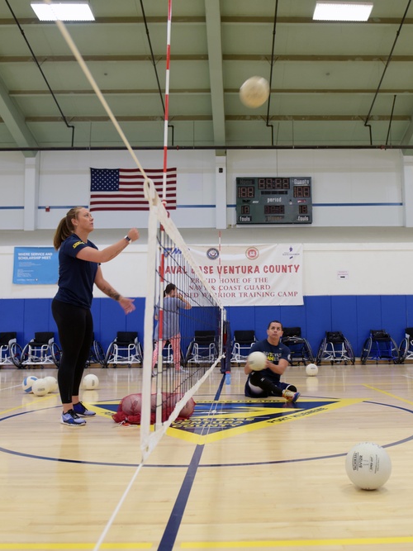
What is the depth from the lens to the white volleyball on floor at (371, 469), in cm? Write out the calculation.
Opposite edges: (368, 442), (368, 490)
Actual size across the line of sight ≈ 26.8 cm
Size in the image = 490 − 442 = 48 px
Focal length ≈ 470 px
Depth = focal length × actual size ÷ size in the image = 470 × 26.8 ÷ 48 = 262.4 cm
